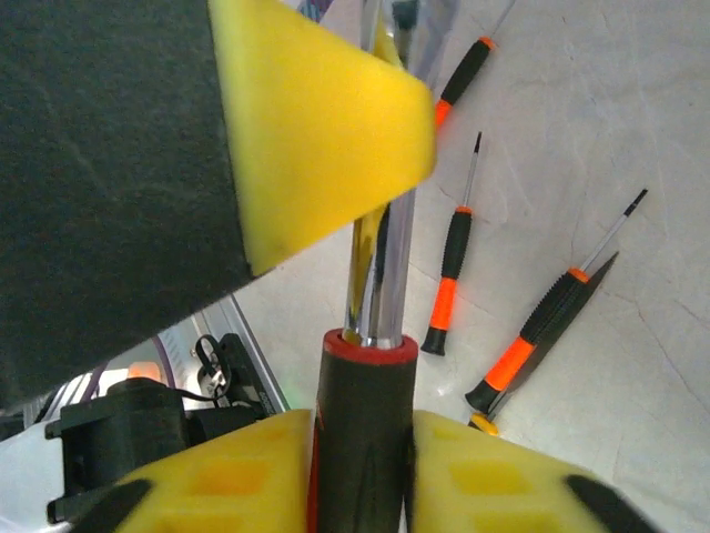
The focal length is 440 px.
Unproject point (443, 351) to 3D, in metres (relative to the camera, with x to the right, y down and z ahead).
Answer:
(0.058, 0.052, 0.273)

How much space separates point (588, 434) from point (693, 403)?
1.90 inches

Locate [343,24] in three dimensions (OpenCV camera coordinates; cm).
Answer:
(-0.6, -22.1, 39.4)

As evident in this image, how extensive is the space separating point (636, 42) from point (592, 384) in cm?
18.5

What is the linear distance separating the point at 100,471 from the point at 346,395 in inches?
9.89

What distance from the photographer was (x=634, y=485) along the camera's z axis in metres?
0.205

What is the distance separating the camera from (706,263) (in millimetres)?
201

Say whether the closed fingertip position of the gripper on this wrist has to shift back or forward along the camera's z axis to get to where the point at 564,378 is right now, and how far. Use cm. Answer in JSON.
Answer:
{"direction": "forward", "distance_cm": 13.9}

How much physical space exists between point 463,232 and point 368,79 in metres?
0.222

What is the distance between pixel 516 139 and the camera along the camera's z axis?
0.270 meters

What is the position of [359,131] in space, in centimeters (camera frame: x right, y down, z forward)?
(0.1, -1.9, 6.1)

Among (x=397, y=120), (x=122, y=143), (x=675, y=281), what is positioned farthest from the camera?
(x=675, y=281)

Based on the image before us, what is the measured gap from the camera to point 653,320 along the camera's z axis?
0.210 metres

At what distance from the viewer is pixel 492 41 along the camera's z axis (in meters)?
0.286

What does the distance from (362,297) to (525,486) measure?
0.040 metres

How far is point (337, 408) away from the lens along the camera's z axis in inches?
3.09

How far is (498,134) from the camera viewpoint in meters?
0.278

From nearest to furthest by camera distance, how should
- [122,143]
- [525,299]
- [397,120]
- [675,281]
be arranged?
[122,143] < [397,120] < [675,281] < [525,299]

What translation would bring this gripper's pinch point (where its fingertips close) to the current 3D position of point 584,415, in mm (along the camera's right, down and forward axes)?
(119, 41, 130)

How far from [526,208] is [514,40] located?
0.375 ft

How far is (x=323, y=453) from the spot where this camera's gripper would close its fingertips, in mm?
14

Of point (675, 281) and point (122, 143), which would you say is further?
point (675, 281)

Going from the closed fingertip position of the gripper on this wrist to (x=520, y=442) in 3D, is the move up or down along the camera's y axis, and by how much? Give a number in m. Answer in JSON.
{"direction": "down", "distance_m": 0.062}

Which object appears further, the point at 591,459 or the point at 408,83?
the point at 591,459

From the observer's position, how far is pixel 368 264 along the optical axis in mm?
79

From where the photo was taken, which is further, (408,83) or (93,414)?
(93,414)

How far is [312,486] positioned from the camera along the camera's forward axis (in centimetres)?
8.2
